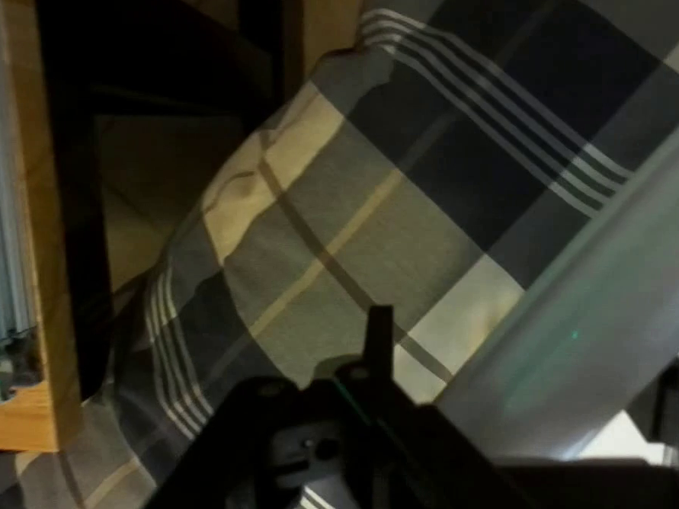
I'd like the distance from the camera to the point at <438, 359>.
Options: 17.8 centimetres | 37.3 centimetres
37.3 centimetres
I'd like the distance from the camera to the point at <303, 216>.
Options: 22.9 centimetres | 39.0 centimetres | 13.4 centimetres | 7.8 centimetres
39.0 centimetres
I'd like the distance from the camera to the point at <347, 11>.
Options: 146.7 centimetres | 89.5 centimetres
89.5 centimetres
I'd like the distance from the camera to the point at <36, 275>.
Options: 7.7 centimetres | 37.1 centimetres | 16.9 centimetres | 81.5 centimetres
37.1 centimetres
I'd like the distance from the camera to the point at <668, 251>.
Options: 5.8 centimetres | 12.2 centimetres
12.2 centimetres
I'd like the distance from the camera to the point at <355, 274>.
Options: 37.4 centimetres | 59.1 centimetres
37.4 centimetres
